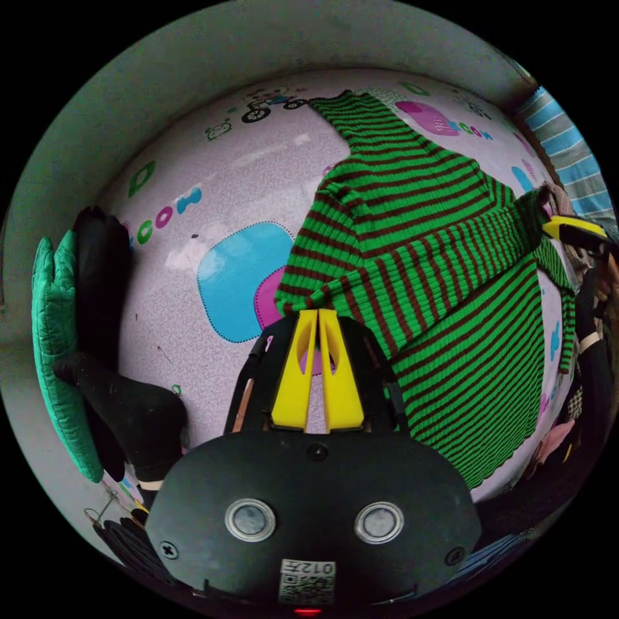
For the spot at x=405, y=308 versus the spot at x=334, y=383, closer to the camera is the spot at x=334, y=383.
The z-distance from the camera to the spot at x=246, y=337 is 19 cm.
Seen from the camera, the spot at x=153, y=311 lies at a depth of 20 cm.
From where the picture was taken, the spot at x=178, y=265 is about 20 cm away.
The range from the camera to the spot at x=465, y=235 is 16 cm.
